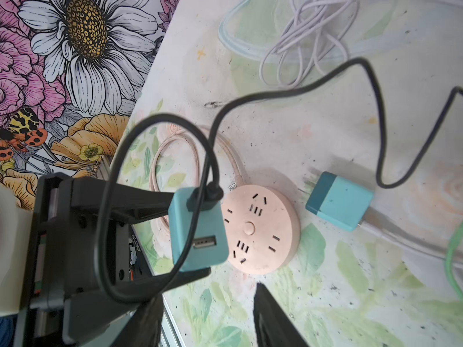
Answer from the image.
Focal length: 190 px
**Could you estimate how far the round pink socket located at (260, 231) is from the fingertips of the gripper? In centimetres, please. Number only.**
14.7

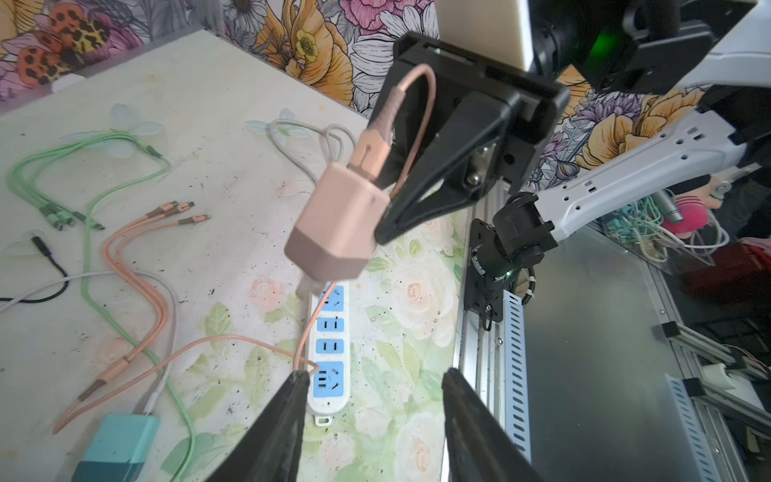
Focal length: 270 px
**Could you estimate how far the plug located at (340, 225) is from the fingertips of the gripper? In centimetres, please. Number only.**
5.8

